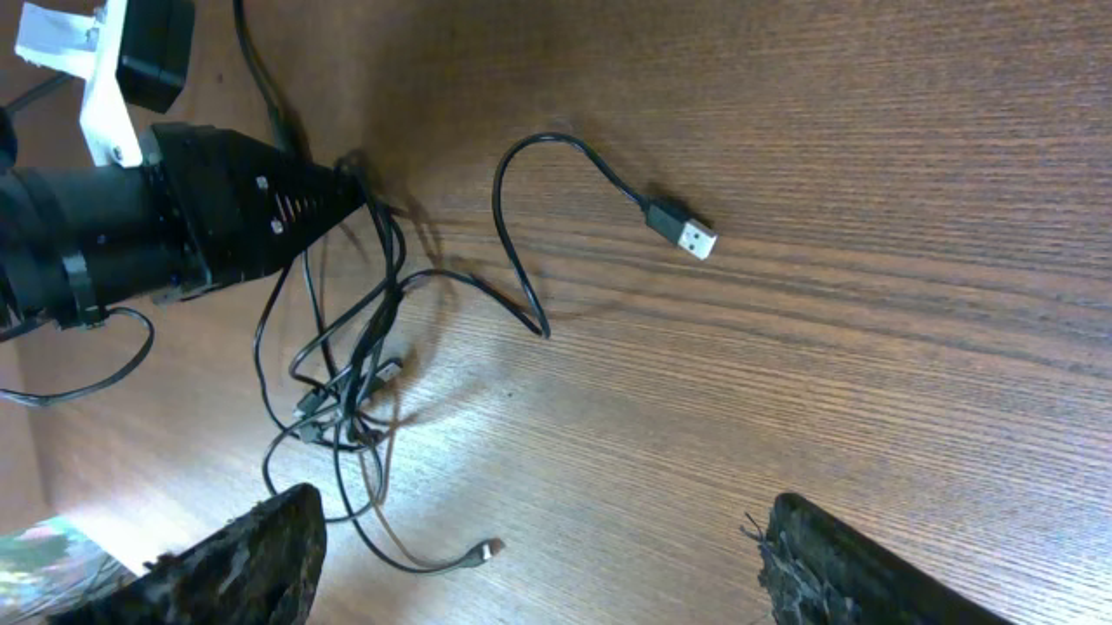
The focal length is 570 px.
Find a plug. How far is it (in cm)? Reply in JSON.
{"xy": [669, 217], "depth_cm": 22.7}
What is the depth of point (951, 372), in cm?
19.0
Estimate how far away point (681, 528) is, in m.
0.254
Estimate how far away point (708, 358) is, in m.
0.236
